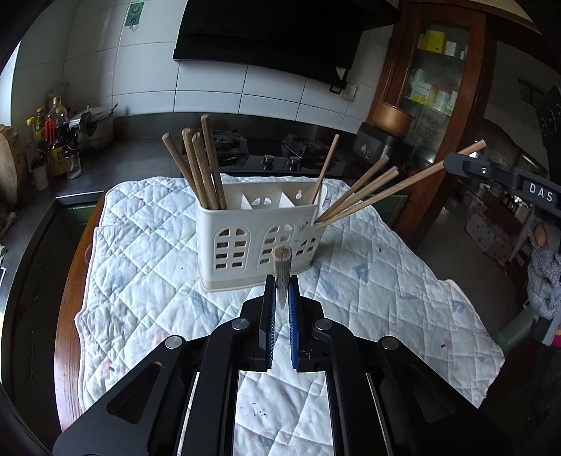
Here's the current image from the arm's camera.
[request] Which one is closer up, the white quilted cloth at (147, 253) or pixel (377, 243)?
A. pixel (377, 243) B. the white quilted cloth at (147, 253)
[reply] B
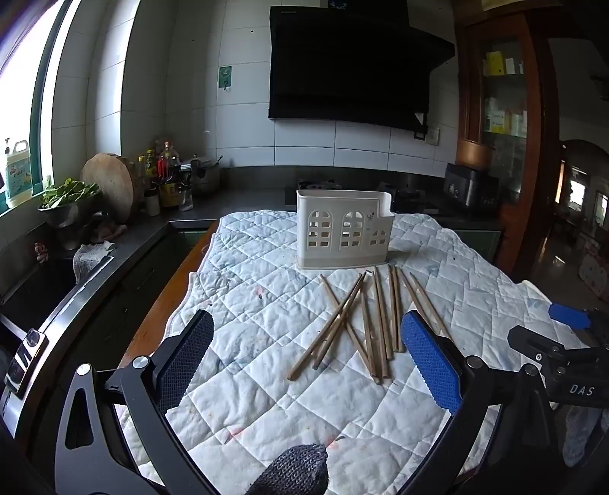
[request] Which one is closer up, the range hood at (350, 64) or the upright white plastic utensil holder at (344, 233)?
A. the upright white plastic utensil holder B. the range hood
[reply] A
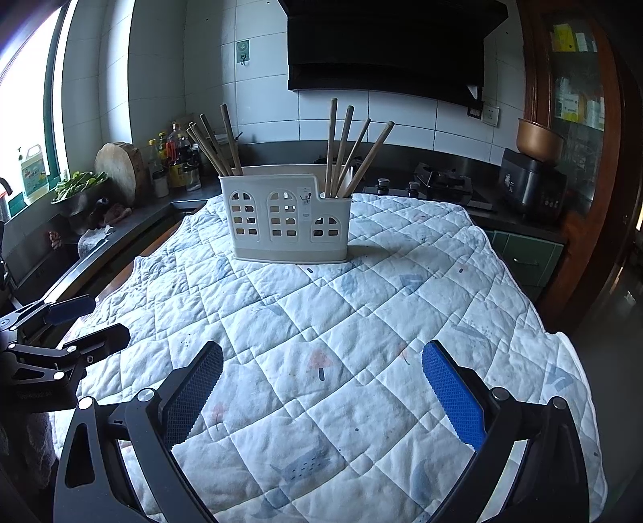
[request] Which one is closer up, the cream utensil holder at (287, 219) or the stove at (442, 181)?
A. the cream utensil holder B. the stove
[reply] A
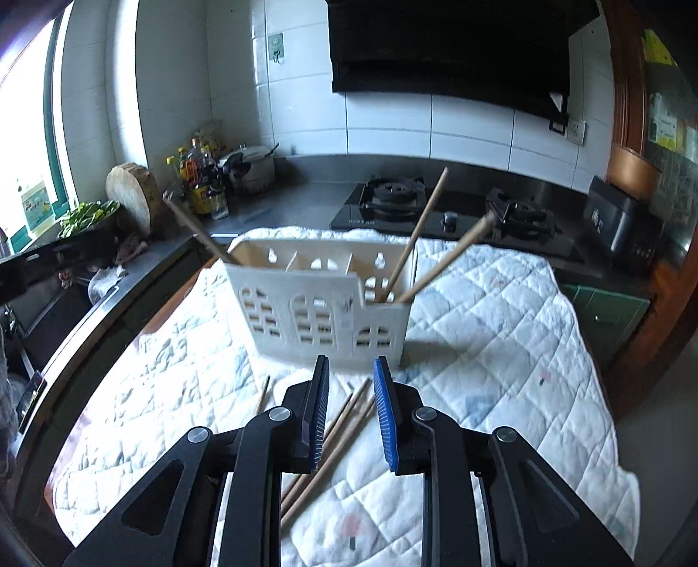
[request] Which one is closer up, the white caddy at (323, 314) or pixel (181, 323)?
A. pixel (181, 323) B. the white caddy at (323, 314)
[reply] B
